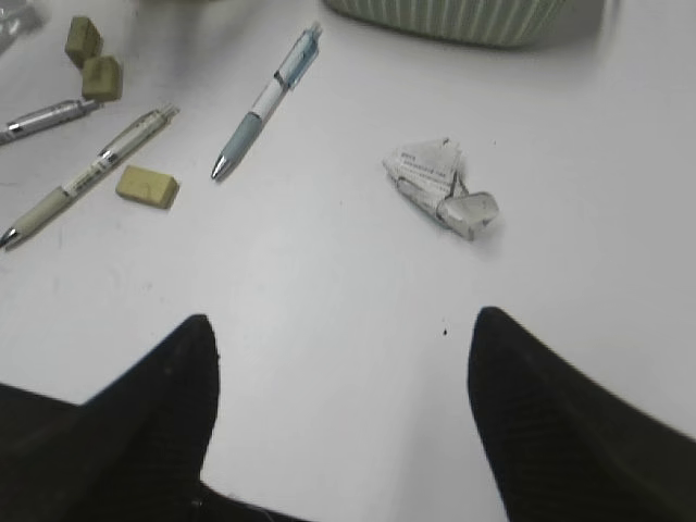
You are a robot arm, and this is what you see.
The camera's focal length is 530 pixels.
Q1. Tell me if the waste paper at (442, 186) is further right than the fingers.
A1. Yes.

Q2. Compute the depth of the waste paper at (442, 186) in camera coordinates. No need to be exact. Say it as you would aloud.
A2. Thirty-three centimetres.

